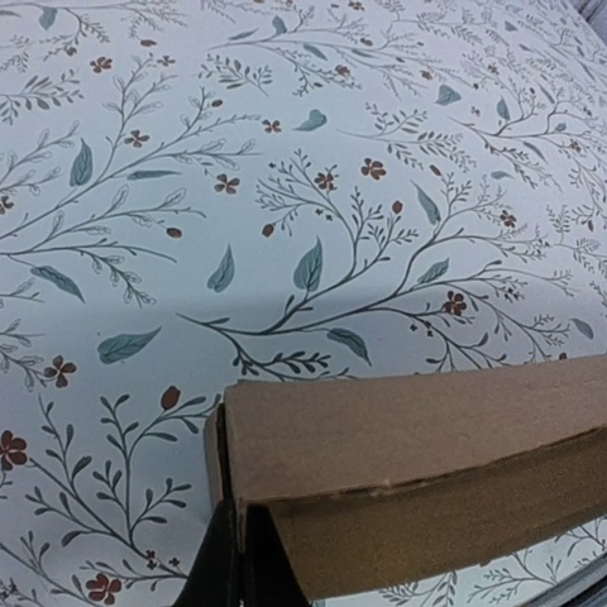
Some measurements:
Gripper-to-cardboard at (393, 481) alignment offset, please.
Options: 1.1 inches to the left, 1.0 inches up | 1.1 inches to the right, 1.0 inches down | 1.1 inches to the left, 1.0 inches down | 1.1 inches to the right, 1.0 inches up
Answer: 1.1 inches to the right, 1.0 inches up
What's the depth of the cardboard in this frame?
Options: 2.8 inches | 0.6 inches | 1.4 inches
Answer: 2.8 inches
